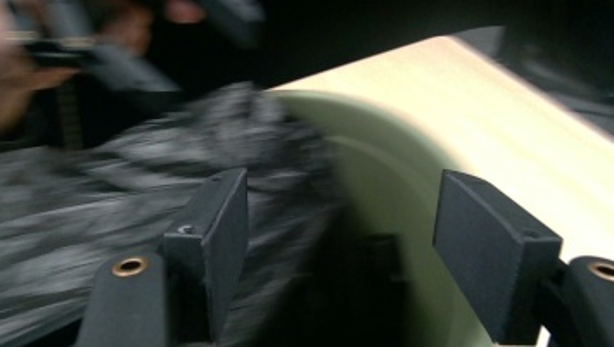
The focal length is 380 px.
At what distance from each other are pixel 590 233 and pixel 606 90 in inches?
55.84

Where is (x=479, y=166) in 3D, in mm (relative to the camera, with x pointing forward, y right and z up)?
(446, 205, 8)

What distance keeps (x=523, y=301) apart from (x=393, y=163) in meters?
0.156

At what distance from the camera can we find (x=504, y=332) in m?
0.078

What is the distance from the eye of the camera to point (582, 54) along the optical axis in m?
1.415

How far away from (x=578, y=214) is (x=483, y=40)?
138.5cm

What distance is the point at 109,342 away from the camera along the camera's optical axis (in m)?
0.045

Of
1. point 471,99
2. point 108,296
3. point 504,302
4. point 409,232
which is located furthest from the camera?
point 471,99

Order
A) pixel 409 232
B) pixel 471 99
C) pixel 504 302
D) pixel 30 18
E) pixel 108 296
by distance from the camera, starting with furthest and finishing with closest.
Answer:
pixel 471 99
pixel 409 232
pixel 30 18
pixel 504 302
pixel 108 296

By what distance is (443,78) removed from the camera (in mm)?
572

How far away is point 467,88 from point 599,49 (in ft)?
3.972

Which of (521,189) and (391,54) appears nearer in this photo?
(521,189)

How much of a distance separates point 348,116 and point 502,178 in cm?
28.1

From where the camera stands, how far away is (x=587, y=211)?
391 millimetres

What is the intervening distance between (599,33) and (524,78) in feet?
0.929

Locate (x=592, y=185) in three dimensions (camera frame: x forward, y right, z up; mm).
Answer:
(412, 314, -13)

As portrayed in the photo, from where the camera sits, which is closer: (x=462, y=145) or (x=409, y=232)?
(x=409, y=232)

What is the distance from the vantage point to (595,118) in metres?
1.424

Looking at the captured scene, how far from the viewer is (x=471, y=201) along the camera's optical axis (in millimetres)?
89

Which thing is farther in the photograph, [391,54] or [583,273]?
[391,54]

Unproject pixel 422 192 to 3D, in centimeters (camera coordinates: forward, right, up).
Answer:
(21.5, 6.6, -1.1)

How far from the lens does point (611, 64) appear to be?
1.366m

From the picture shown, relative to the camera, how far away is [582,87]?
147.7cm
